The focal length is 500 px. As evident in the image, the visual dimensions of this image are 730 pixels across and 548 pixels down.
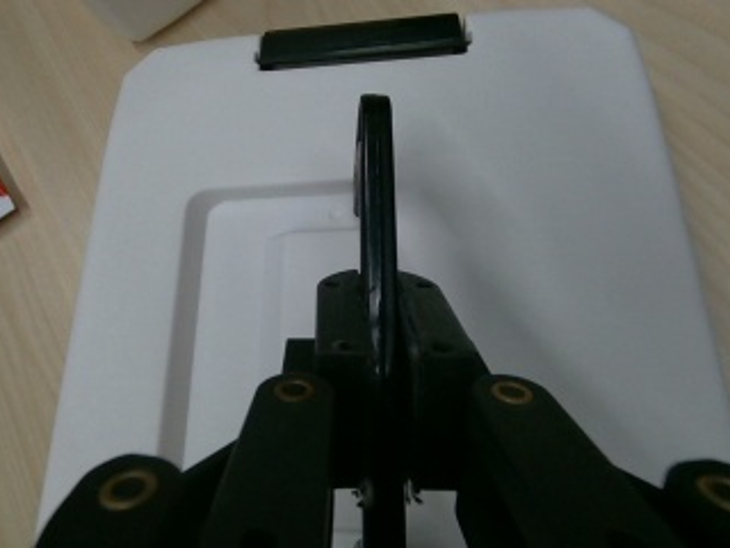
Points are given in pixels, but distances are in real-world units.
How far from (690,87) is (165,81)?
19.6 centimetres

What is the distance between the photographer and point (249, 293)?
0.172 meters

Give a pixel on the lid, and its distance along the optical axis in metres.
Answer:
(548,195), 0.165 metres

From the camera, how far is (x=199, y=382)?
0.546 ft

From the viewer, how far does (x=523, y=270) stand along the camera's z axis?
0.161 m

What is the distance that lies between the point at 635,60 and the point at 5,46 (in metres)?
0.286

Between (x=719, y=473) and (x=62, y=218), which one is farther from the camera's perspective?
(x=62, y=218)

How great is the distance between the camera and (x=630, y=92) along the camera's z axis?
0.549 ft

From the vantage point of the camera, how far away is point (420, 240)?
16.7 cm

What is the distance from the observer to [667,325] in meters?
0.153

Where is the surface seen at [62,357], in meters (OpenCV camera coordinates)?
(-0.127, 0.035, 0.197)

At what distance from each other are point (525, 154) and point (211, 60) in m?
0.123

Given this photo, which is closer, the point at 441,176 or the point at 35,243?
the point at 441,176

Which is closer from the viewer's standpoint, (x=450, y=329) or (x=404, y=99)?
(x=450, y=329)

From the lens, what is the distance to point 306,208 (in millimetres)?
175

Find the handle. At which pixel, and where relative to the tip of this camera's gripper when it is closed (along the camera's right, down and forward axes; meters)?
(363,42), offset (0.000, -0.085, 0.055)

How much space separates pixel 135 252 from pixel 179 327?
3.3 centimetres

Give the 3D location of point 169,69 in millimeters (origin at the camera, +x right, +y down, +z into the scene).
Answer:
(-78, -81, 191)

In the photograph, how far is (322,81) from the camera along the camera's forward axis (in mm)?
180
